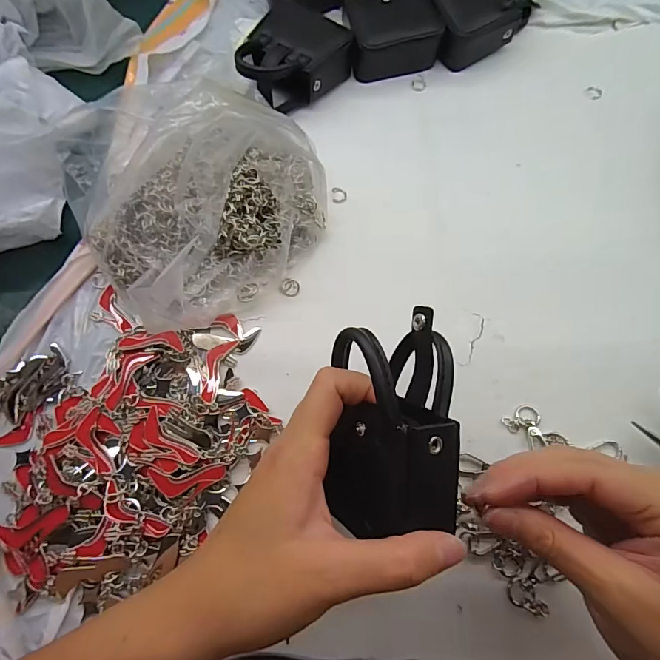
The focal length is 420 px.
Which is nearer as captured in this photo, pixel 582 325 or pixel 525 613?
pixel 525 613

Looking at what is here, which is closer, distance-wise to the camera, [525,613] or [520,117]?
[525,613]

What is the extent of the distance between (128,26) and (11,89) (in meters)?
0.11

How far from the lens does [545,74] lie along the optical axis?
37.9 centimetres

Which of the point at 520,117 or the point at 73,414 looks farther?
the point at 520,117

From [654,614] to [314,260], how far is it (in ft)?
0.87

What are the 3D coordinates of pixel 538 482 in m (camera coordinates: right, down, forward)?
(0.088, 0.064, 0.172)

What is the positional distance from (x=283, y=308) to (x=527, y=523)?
0.665ft

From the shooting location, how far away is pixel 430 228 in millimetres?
328

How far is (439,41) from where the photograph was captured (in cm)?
36.4

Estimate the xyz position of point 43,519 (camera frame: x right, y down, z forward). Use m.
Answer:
(-0.176, 0.117, 0.253)

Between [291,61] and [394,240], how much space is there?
0.17 meters

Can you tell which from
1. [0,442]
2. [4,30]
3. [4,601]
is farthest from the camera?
[4,30]

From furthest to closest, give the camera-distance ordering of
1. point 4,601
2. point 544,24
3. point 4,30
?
point 544,24 > point 4,30 > point 4,601

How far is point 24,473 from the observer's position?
0.870 ft

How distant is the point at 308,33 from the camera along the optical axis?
353mm

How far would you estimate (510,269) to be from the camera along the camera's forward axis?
0.32 m

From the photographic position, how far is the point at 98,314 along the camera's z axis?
30.5 centimetres

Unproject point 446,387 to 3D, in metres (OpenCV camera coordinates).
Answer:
(0.055, 0.027, 0.195)

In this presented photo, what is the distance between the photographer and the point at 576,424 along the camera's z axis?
0.901ft

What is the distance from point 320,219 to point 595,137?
0.814 feet

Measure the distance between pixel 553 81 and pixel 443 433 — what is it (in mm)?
361

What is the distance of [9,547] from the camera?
0.816ft
